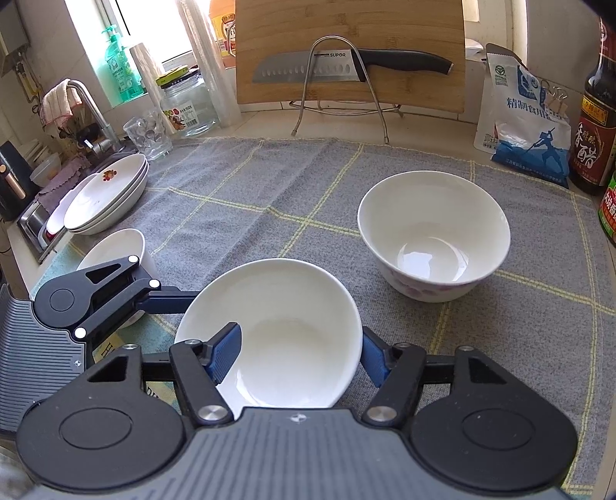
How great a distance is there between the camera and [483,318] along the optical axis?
0.175m

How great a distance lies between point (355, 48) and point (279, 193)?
20.9 cm

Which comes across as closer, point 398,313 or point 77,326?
point 77,326

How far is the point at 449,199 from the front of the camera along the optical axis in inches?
7.86

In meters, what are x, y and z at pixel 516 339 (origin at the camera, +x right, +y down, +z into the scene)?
(0.157, 0.055, 0.156)

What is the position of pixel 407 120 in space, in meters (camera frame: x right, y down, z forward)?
(0.167, -0.218, 0.375)

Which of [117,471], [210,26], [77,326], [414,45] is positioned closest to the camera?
[117,471]

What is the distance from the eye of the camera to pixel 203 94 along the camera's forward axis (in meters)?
0.467

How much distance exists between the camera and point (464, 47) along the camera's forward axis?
225 millimetres

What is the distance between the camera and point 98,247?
0.258 metres

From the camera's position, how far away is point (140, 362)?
0.074 meters

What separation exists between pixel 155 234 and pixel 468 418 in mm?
359

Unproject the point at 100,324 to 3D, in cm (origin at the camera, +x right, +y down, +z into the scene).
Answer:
(-11.1, 3.4, 13.2)

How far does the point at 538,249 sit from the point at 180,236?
0.373m

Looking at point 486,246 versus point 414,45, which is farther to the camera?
point 414,45

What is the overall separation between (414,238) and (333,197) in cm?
10.3

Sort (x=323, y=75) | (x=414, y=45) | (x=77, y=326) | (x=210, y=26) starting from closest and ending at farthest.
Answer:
(x=77, y=326), (x=414, y=45), (x=323, y=75), (x=210, y=26)

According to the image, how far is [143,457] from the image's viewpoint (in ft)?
0.127

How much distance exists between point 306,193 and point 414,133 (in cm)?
19.0

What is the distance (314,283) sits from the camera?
15.4cm

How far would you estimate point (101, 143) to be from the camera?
1.990 feet

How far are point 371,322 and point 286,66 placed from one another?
36.5 centimetres
